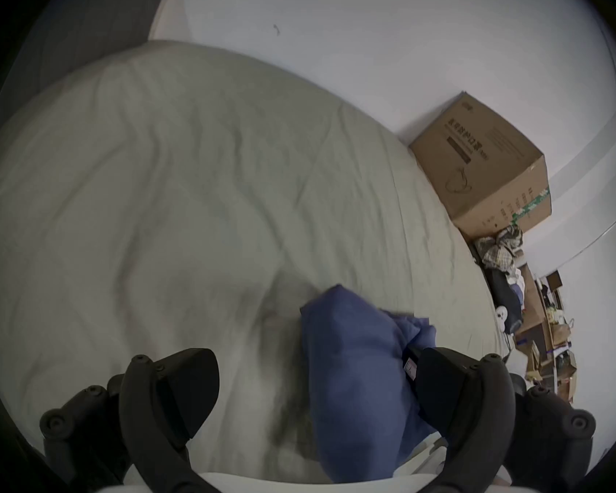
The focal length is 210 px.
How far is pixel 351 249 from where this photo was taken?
0.894 ft

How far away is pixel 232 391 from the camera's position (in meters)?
0.12

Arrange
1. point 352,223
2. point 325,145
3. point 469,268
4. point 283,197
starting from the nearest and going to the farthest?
point 283,197, point 352,223, point 325,145, point 469,268

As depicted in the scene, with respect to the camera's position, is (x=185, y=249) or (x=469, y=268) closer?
(x=185, y=249)

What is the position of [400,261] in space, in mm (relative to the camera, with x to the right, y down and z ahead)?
(156, 25, 324)

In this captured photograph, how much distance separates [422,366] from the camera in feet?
0.27

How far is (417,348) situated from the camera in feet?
0.65

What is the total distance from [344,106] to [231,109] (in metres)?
0.60

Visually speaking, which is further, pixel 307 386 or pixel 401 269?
pixel 401 269

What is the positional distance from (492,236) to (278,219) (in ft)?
3.47

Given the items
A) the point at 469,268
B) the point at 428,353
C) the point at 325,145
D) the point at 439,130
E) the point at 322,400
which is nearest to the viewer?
the point at 428,353

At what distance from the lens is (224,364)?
13.3 cm

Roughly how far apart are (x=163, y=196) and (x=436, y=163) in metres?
1.07

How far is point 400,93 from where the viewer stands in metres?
0.78

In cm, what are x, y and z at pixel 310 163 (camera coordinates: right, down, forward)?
(0.2, -14.0, 33.1)

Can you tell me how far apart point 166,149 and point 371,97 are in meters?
0.99

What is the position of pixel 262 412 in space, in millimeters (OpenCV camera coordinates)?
(-38, 130, 125)

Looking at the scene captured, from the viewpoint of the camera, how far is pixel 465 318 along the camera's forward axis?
375mm

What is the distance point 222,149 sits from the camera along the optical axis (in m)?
0.25

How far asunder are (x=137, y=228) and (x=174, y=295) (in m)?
0.07

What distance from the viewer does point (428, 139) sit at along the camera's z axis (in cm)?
89.6

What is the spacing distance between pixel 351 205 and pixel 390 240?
0.09 m
